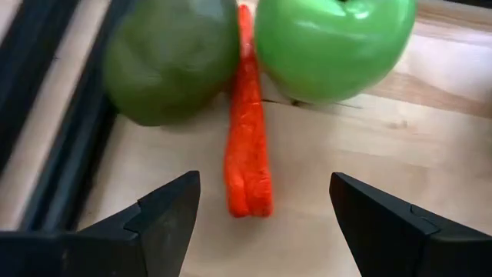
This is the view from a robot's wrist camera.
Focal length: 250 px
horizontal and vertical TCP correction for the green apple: 30 millimeters right and 57 millimeters up
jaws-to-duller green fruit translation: 48 millimeters left, 48 millimeters up and 31 millimeters forward
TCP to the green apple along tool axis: 29 millimeters
